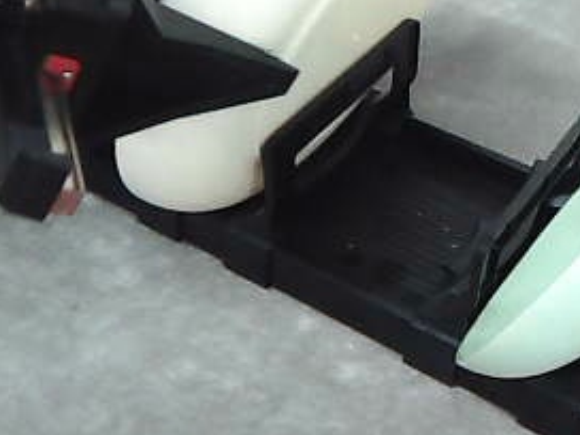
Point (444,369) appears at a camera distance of 36.8 cm.
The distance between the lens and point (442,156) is 45.2 cm.
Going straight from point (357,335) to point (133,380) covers 8.9 cm.
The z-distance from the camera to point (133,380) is 38.6 cm.
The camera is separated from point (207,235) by 42.2 cm.
